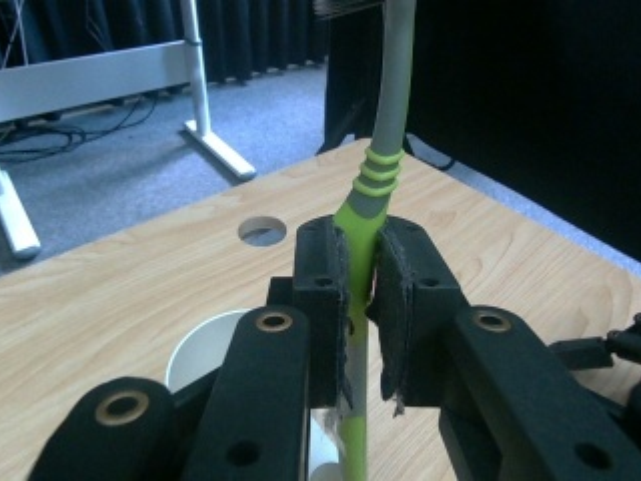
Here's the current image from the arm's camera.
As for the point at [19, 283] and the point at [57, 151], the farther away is the point at [57, 151].
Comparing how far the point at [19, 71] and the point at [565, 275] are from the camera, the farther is the point at [19, 71].
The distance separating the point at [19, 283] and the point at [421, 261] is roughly 0.401 metres.
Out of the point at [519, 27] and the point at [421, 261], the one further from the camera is the point at [519, 27].
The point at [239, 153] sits 1.669 metres from the camera.
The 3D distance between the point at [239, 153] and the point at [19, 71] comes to 0.725 metres.
